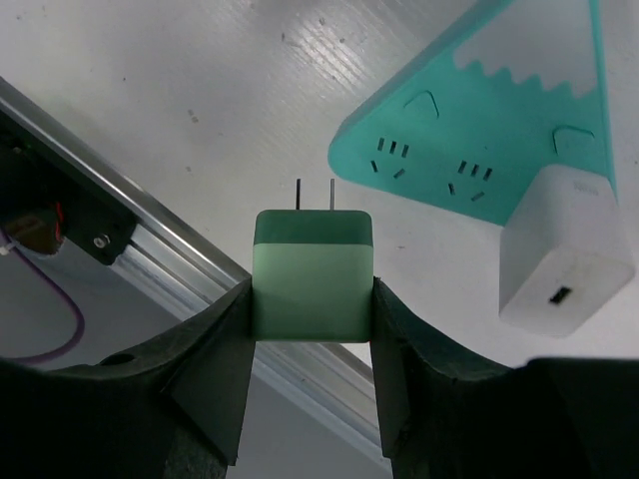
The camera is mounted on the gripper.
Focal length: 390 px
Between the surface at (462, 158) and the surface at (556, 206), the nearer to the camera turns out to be the surface at (556, 206).
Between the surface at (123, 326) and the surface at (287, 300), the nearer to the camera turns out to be the surface at (287, 300).
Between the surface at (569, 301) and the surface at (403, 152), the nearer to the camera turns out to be the surface at (569, 301).
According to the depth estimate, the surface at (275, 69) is 22.9 cm from the camera.
